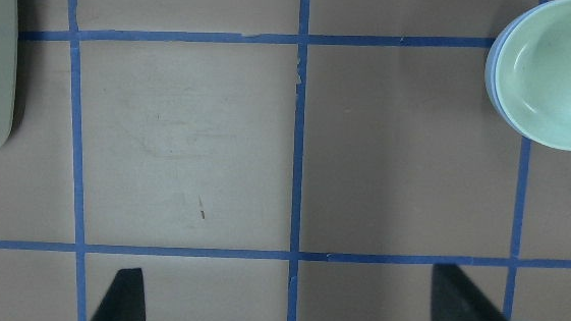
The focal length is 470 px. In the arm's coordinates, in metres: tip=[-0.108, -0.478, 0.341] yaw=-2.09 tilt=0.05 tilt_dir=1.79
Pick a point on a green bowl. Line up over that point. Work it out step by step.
Green bowl: at (539, 74)
Spot straight below the gripper: (272, 113)
Gap right in the image ≈ 0.273 m
Gap up in the image ≈ 0.043 m
Image right, in the arm's axes = (cos(yaw), sin(yaw)) = (cos(-2.09), sin(-2.09)) = (-0.496, -0.868)
Image up, in the arm's axes = (-sin(yaw), cos(yaw)) = (0.868, -0.496)
Move = gap right × image right + gap up × image up = 0.273 × (-0.496, -0.868) + 0.043 × (0.868, -0.496) = (-0.098, -0.258) m
Goal = tip + move = (-0.108, -0.478) + (-0.098, -0.258) = (-0.206, -0.736) m
Distance to move = √((-0.098)² + (-0.258)²) = 0.276 m
Lined up before the move (within 0.02 m)? 0.276 ≥ 0.02, so no
